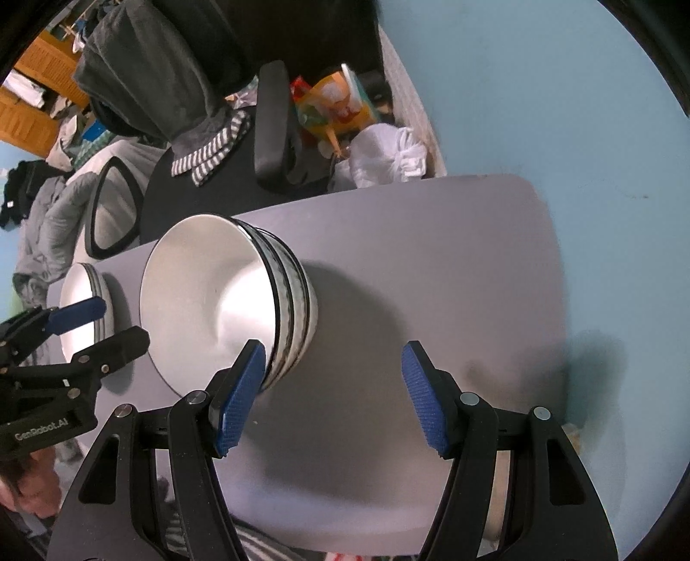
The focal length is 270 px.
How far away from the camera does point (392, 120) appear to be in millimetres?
889

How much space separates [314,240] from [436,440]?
0.182 metres

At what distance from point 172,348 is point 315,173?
28.81 inches

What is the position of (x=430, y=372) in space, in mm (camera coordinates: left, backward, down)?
(-36, -90, 34)

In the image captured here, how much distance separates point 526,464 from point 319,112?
84.1 centimetres

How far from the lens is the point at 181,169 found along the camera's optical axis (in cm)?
55.7

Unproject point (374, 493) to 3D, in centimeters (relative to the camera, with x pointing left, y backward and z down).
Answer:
(-3.8, -18.7, 19.8)

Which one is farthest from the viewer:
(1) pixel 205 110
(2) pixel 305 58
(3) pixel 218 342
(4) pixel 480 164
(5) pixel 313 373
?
(2) pixel 305 58

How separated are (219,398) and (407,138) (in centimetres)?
60.2

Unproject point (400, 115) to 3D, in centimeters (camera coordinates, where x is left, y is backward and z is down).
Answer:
(-23.5, -77.6, -57.1)

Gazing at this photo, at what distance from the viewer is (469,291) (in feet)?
0.621

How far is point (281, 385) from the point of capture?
0.715ft

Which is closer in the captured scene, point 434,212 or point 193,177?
point 434,212

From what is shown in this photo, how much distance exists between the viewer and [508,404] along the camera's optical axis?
0.560ft

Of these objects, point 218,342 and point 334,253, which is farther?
point 334,253

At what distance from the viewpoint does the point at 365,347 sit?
20.5cm

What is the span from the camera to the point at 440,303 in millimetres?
194

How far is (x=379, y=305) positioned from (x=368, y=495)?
182mm

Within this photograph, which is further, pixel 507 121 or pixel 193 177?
pixel 193 177

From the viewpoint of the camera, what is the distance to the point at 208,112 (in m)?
0.499

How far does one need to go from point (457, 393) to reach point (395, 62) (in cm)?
85.7

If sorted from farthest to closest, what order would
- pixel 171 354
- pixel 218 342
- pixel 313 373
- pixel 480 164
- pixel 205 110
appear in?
pixel 205 110
pixel 480 164
pixel 313 373
pixel 218 342
pixel 171 354

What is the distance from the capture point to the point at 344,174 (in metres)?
0.666
